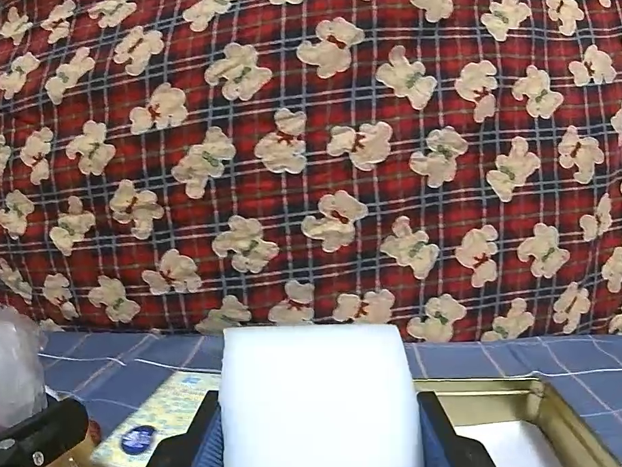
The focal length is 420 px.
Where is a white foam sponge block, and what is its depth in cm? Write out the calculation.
Position in the image: (319, 406)
Endpoints: (223, 428), (418, 418)
Size in pixels = √((418 - 223)² + (428 - 418)²) = 195 px
True size ≈ 5.2 cm
Depth = focal length · true size / size in pixels = 420 · 5.2 / 195 = 11.2 cm
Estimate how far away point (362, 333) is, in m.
0.123
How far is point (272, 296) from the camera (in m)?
0.515
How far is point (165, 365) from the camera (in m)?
0.442
